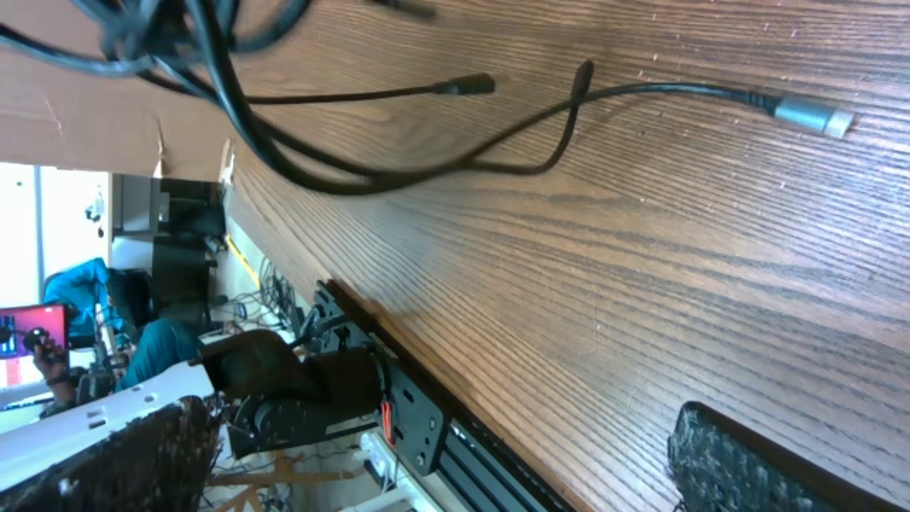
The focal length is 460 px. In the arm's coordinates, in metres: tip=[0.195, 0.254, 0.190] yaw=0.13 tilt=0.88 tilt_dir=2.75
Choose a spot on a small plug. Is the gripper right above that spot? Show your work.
Small plug: pixel (804, 113)
Where the gripper would land: (738, 314)
Offset right in the picture ≈ 0.025 m
Offset up in the picture ≈ 0.097 m
Picture right, in the arm's axes = (cos(yaw), sin(yaw)) = (cos(0.13), sin(0.13)) = (0.992, 0.130)
Picture up, in the arm's axes = (-sin(yaw), cos(yaw)) = (-0.130, 0.992)
Move = offset right × picture right + offset up × picture up = 0.025 × (0.992, 0.130) + 0.097 × (-0.130, 0.992) = (0.012, 0.099) m
New position = tip + move = (0.195, 0.254) + (0.012, 0.099) = (0.207, 0.353) m
Length of the move = √(0.012² + 0.099²) = 0.100 m
Lined up (within 0.02 m)? 0.100 ≥ 0.02, so no
